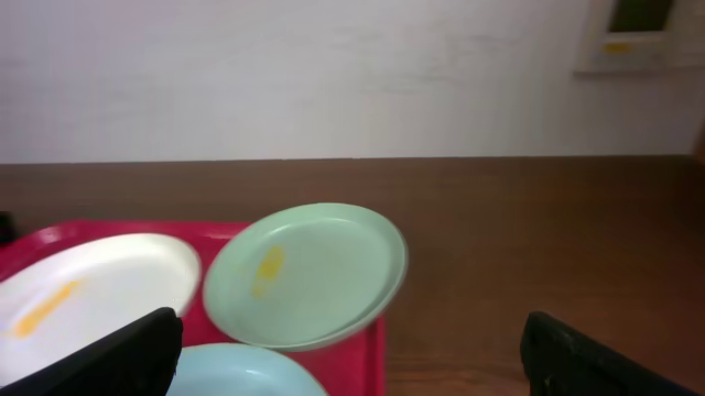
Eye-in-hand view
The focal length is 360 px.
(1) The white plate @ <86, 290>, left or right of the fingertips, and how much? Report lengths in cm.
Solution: That's 25.9 cm left.
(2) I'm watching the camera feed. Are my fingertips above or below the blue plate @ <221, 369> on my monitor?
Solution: The fingertips appear above the blue plate @ <221, 369> in the picture.
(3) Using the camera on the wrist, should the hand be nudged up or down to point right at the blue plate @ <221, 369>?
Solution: Down, toward the blue plate @ <221, 369>.
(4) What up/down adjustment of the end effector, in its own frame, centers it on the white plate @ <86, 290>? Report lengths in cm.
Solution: Go 15.7 cm down.
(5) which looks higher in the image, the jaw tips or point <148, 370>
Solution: The jaw tips are higher in the image.
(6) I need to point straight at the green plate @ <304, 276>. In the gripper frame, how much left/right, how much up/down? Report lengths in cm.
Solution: It's 4.5 cm left and 14.5 cm down.
